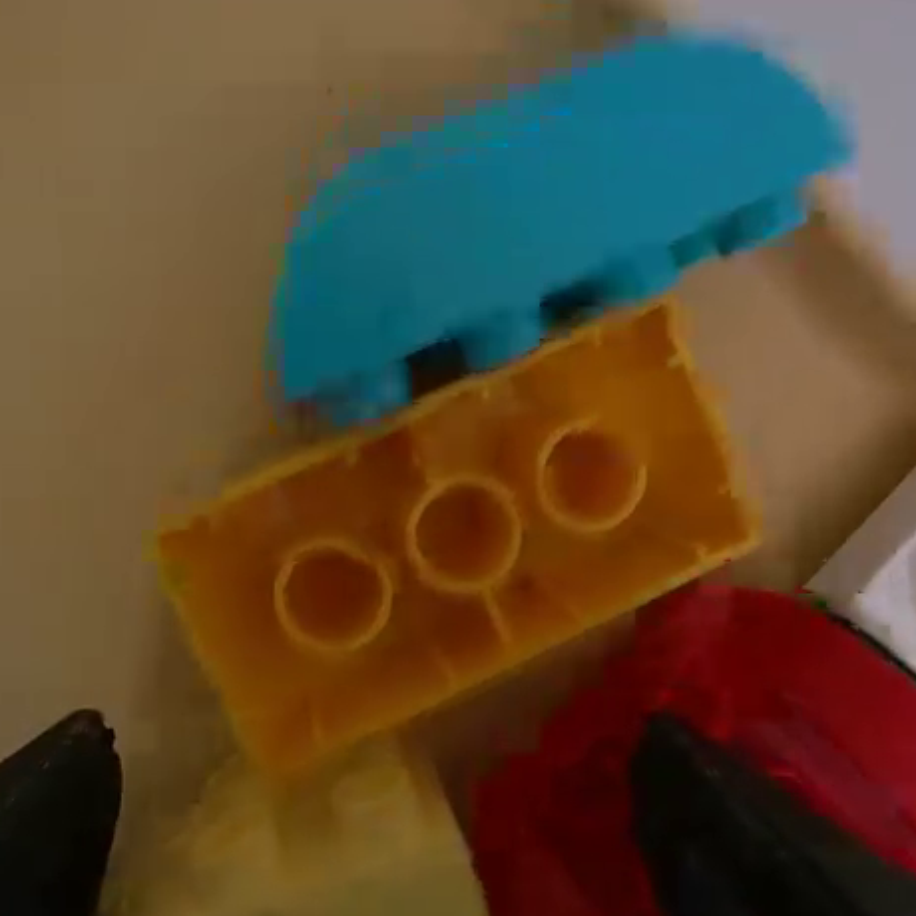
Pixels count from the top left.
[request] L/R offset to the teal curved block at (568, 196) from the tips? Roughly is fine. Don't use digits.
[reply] Two centimetres right.
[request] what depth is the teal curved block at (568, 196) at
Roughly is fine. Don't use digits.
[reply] Eight centimetres.
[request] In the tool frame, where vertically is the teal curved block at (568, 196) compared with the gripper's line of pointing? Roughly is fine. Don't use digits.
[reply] Six centimetres up.
